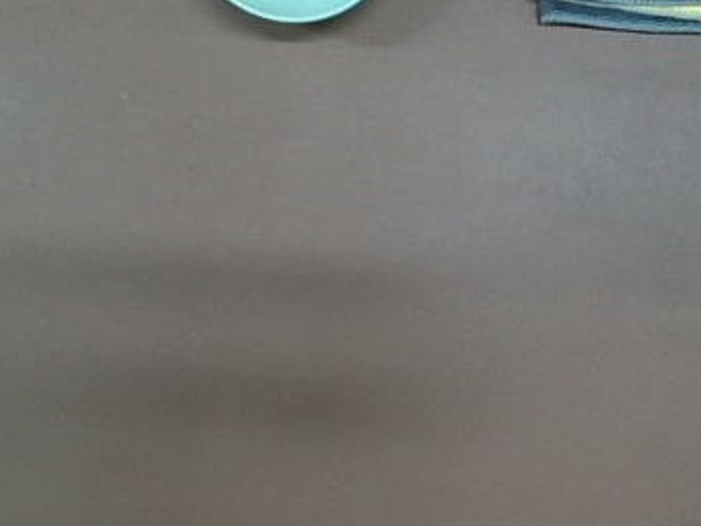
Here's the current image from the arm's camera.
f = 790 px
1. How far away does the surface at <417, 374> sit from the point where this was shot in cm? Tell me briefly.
The z-distance from the camera to the surface at <417, 374> is 55.1 centimeters.
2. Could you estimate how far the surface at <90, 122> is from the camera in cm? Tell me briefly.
Looking through the camera, the surface at <90, 122> is about 56.5 centimeters away.
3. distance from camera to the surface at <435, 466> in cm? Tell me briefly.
Measured from the camera, the surface at <435, 466> is 55.5 centimeters away.
